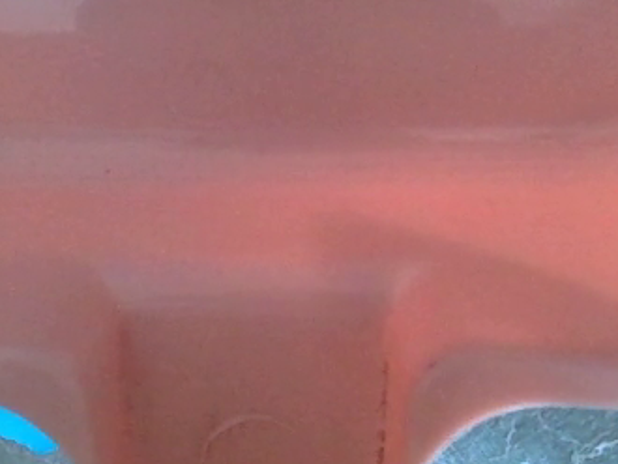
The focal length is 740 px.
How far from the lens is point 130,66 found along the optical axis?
0.231 ft

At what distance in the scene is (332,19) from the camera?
73 mm

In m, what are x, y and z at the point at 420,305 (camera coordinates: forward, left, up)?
(0.062, -0.009, -0.006)

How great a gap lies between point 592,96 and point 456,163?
0.016 m

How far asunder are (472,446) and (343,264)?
0.090 m

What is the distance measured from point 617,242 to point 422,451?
2.6 centimetres

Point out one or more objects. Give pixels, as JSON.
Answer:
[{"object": "pink dustpan", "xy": [255, 180]}]

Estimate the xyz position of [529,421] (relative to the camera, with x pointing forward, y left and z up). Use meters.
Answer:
(0.135, -0.039, -0.034)

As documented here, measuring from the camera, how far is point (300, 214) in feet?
0.214

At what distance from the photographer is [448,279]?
0.208 feet

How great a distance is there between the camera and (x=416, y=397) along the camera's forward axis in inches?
2.37

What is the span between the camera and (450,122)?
0.075m

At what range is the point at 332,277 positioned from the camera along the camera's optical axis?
0.201 ft

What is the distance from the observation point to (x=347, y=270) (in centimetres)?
6.2
